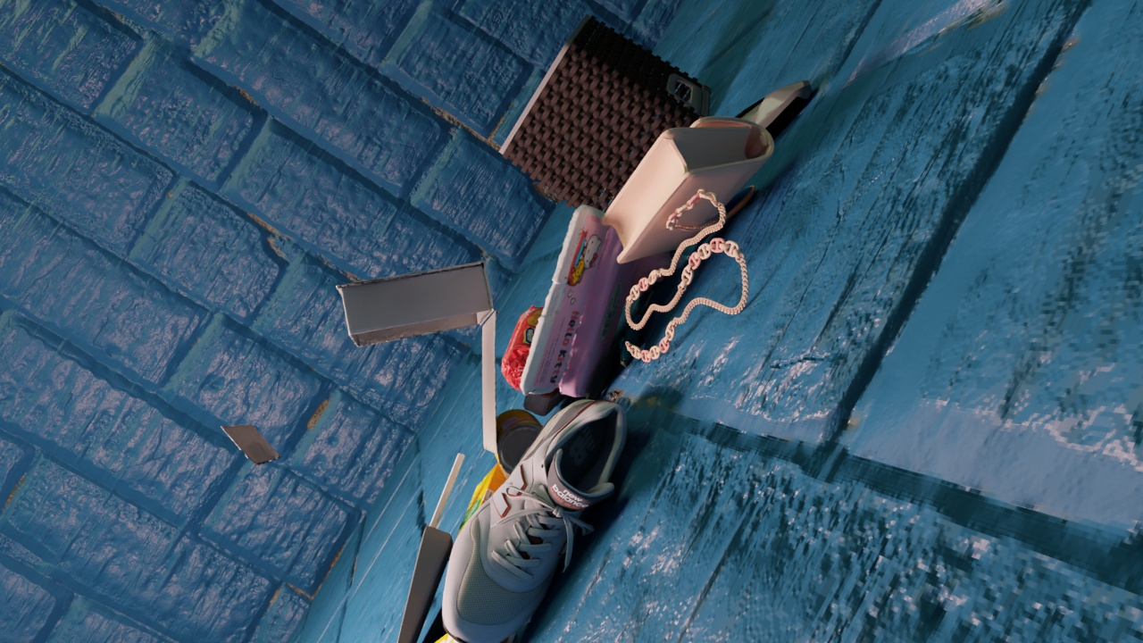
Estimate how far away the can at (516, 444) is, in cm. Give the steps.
Opposite edges: (511, 409), (511, 472)
True size ≈ 7.6 cm
Size in the image = 472 − 409 = 63 px
Focal length ≈ 820 px
Depth = focal length × true size / size in the image = 820 × 7.6 / 63 = 98.9 cm
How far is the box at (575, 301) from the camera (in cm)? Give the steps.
Opposite edges: (601, 211), (541, 394)
True size ≈ 20.4 cm
Size in the image = √((601 − 541)² + (394 − 211)²) = 193 px
Depth = focal length × true size / size in the image = 820 × 20.4 / 193 = 86.7 cm
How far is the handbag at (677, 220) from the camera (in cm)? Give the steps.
Opposite edges: (698, 118), (657, 358)
True size ≈ 22.8 cm
Size in the image = √((698 − 657)² + (358 − 118)²) = 243 px
Depth = focal length × true size / size in the image = 820 × 22.8 / 243 = 76.9 cm
